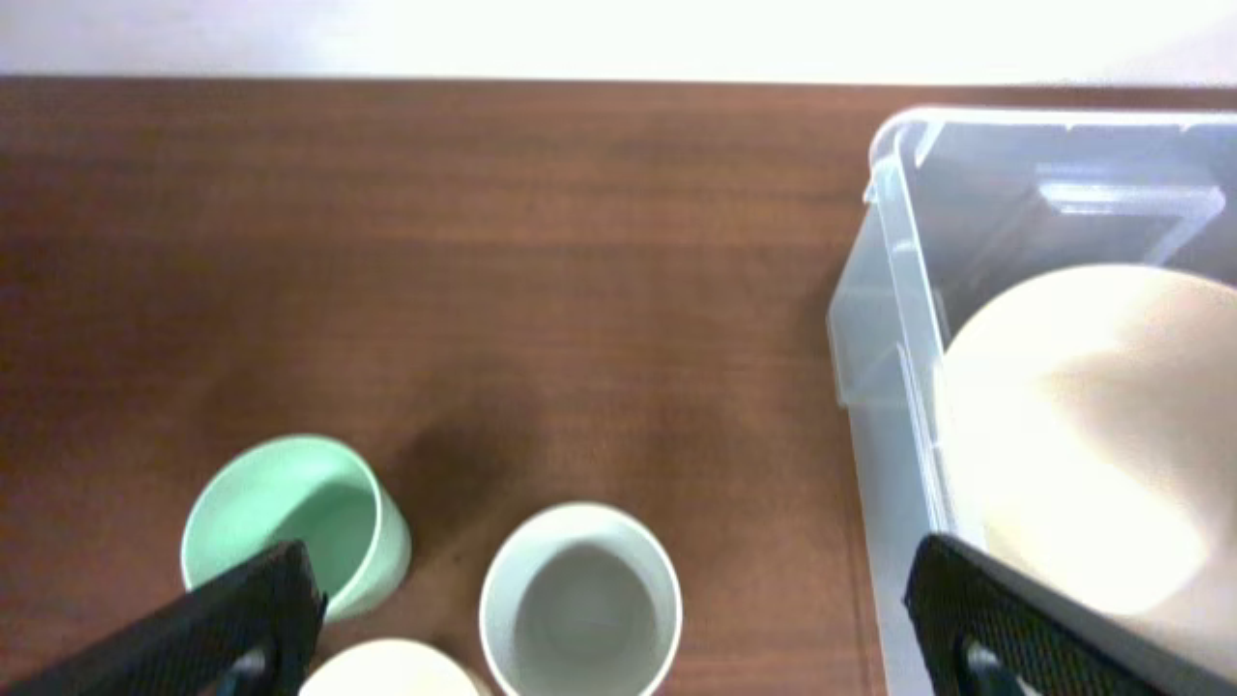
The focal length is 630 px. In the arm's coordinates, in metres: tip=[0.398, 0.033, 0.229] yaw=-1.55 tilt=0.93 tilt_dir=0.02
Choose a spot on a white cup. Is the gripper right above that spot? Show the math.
White cup: pixel (582, 598)
Going straight down, the gripper lands at: (619, 637)
Error right in the picture ≈ -0.018 m
Error up in the picture ≈ 0.017 m
Picture right, in the arm's axes = (cos(yaw), sin(yaw)) = (cos(-1.55), sin(-1.55)) = (0.021, -1.000)
Picture up, in the arm's axes = (-sin(yaw), cos(yaw)) = (1.000, 0.021)
Move = error right × picture right + error up × picture up = -0.018 × (0.021, -1.000) + 0.017 × (1.000, 0.021) = (0.017, 0.018) m
Goal = tip + move = (0.398, 0.033) + (0.017, 0.018) = (0.415, 0.051) m
Distance to move = √(0.017² + 0.018²) = 0.025 m
Lined up (within 0.02 m)? 0.025 ≥ 0.02, so no
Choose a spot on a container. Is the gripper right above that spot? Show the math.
Container: pixel (1015, 194)
Going straight down, the gripper lands at: (619, 637)
Error right in the picture ≈ 0.191 m
Error up in the picture ≈ 0.190 m
Picture right, in the arm's axes = (cos(yaw), sin(yaw)) = (cos(-1.55), sin(-1.55)) = (0.021, -1.000)
Picture up, in the arm's axes = (-sin(yaw), cos(yaw)) = (1.000, 0.021)
Move = error right × picture right + error up × picture up = 0.191 × (0.021, -1.000) + 0.190 × (1.000, 0.021) = (0.194, -0.187) m
Goal = tip + move = (0.398, 0.033) + (0.194, -0.187) = (0.592, -0.154) m
Distance to move = √(0.194² + (-0.187)²) = 0.269 m
Lined up (within 0.02 m)? 0.269 ≥ 0.02, so no
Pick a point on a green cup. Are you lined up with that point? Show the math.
Green cup: pixel (298, 490)
Going straight down, the gripper lands at: (619, 637)
Error right in the picture ≈ -0.154 m
Error up in the picture ≈ 0.062 m
Picture right, in the arm's axes = (cos(yaw), sin(yaw)) = (cos(-1.55), sin(-1.55)) = (0.021, -1.000)
Picture up, in the arm's axes = (-sin(yaw), cos(yaw)) = (1.000, 0.021)
Move = error right × picture right + error up × picture up = -0.154 × (0.021, -1.000) + 0.062 × (1.000, 0.021) = (0.059, 0.155) m
Goal = tip + move = (0.398, 0.033) + (0.059, 0.155) = (0.457, 0.188) m
Distance to move = √(0.059² + 0.155²) = 0.166 m
Lined up (within 0.02 m)? 0.166 ≥ 0.02, so no
